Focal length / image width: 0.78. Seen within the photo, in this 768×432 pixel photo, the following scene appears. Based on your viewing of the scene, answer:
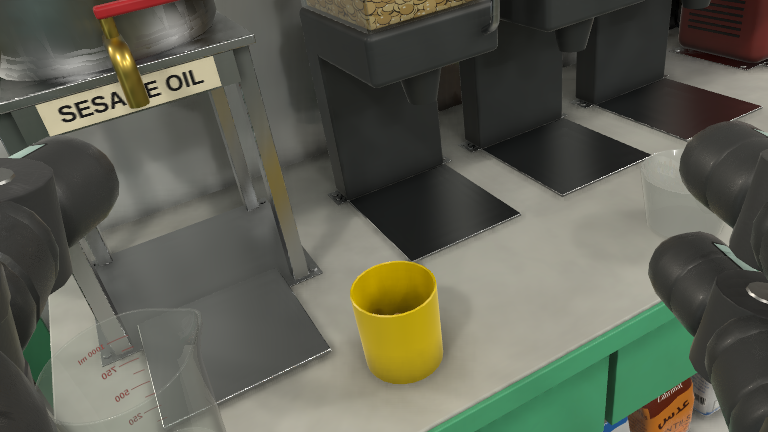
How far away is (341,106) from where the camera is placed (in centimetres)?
82.9

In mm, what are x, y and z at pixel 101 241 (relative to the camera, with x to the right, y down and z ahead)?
(-390, 35, 835)

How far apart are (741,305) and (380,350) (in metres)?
0.466

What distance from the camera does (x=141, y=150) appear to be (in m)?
0.917

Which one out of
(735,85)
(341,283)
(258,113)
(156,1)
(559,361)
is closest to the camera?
(156,1)

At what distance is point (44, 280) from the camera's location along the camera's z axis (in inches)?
4.40

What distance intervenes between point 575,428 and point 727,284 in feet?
2.051

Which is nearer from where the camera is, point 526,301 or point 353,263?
point 526,301

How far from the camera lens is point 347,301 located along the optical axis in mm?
712

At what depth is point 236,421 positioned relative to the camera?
584 mm

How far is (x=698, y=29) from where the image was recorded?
1.165 m

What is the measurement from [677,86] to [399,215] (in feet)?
1.946

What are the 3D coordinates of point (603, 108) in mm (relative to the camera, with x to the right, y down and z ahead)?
(378, -185, 1040)

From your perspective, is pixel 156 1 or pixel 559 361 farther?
pixel 559 361

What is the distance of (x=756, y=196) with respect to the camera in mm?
121

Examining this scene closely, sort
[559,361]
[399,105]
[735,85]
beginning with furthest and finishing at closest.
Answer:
1. [735,85]
2. [399,105]
3. [559,361]

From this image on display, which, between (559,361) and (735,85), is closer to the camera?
(559,361)

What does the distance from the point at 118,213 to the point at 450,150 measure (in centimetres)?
53.7

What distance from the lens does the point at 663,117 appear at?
0.979 metres

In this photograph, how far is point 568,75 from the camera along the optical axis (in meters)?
1.198

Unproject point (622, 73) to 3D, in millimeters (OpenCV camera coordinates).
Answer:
(417, -249, 1055)

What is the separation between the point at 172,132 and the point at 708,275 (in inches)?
35.14

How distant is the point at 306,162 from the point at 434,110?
258 mm
